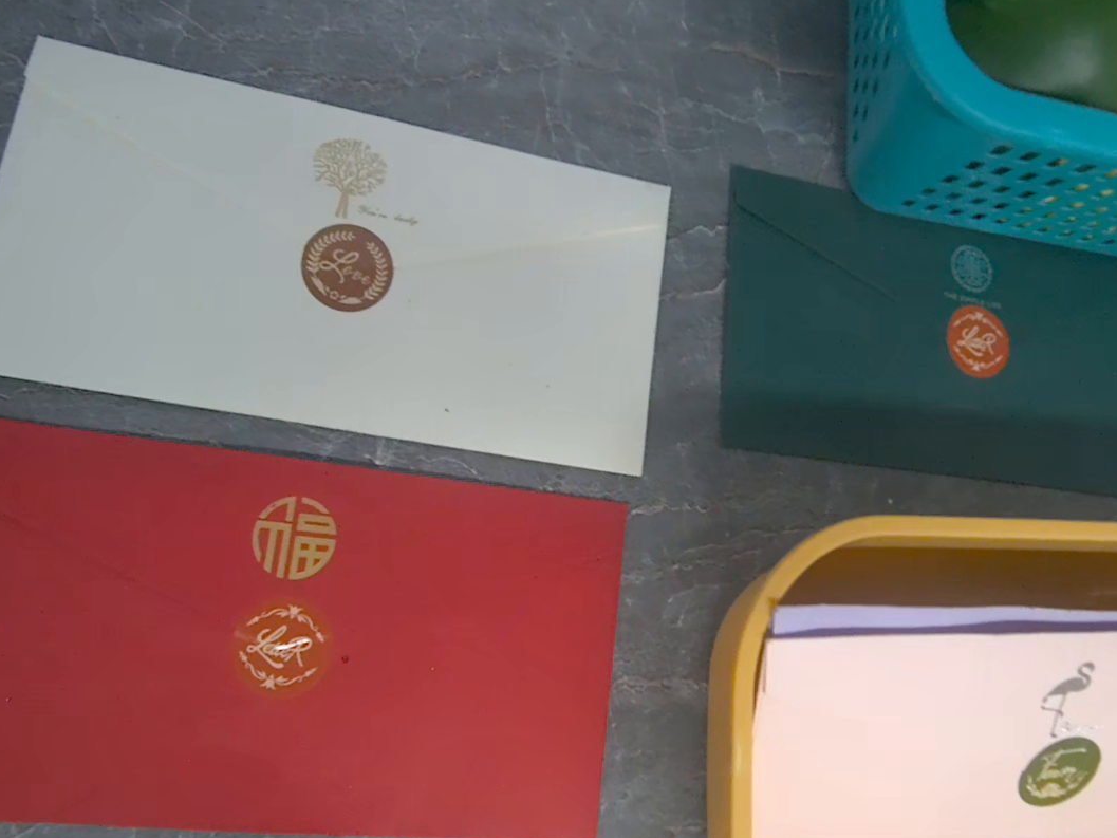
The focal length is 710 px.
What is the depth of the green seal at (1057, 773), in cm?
23.9
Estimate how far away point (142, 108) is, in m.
0.242
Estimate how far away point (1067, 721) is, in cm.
23.3
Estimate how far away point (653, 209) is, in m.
0.277
